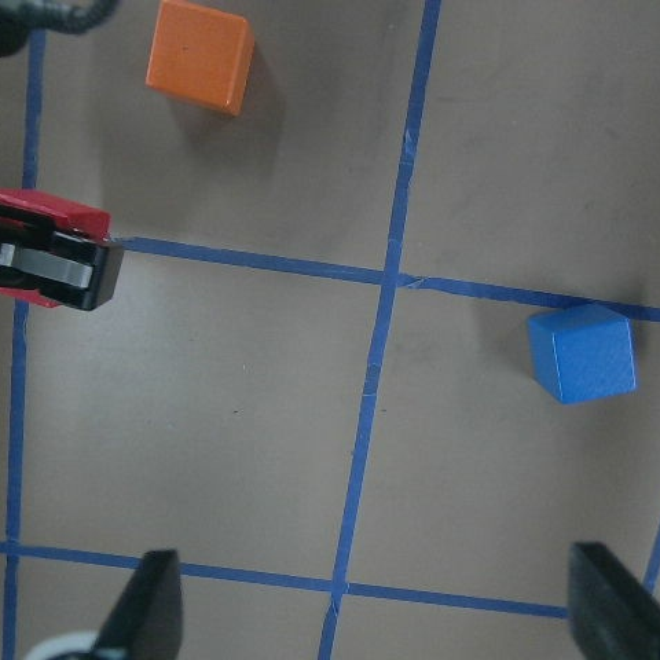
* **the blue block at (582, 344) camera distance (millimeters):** 397
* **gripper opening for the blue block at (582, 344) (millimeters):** 62
